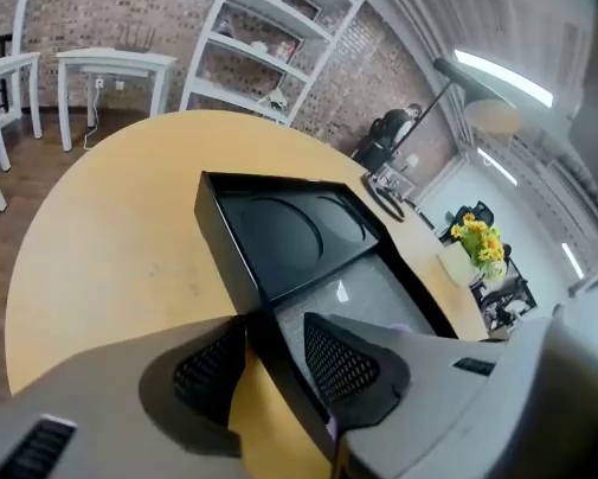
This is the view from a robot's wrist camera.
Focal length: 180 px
the black tray at [288, 222]/the round bench at [123, 266] farther from lens: The black tray.
depth reading for point [182, 104]: 38 inches.
depth to point [313, 115]: 81 inches.
point [178, 275] range from camera: 4 inches.
